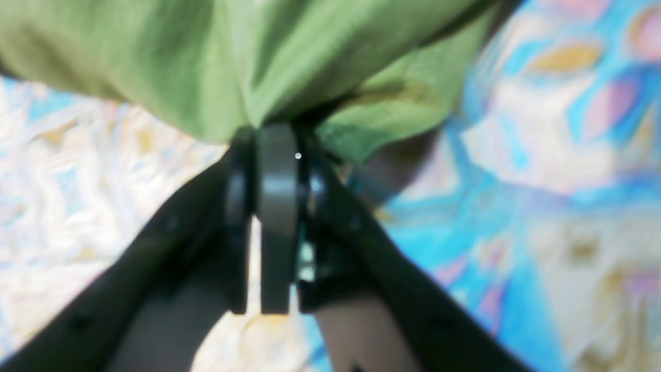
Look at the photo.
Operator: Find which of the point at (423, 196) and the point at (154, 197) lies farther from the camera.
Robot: The point at (154, 197)
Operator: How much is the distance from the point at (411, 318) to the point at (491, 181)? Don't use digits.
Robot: Nine centimetres
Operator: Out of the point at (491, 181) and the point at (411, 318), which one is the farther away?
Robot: The point at (491, 181)
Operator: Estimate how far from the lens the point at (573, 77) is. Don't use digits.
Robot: Thirteen centimetres
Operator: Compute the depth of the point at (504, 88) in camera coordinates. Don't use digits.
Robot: Fourteen centimetres
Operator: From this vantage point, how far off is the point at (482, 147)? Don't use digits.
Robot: Fourteen centimetres
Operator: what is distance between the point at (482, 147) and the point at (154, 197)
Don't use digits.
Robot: Fifteen centimetres
